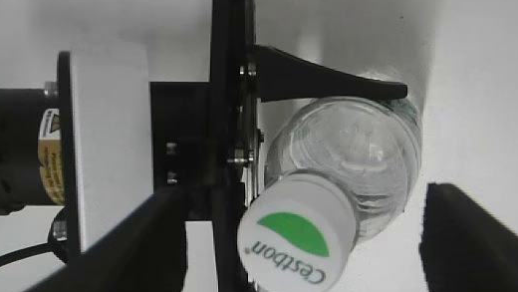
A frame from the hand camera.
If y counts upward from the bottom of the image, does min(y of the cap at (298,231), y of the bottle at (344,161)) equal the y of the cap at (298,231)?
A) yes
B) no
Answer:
A)
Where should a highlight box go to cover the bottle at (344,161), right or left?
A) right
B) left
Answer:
A)
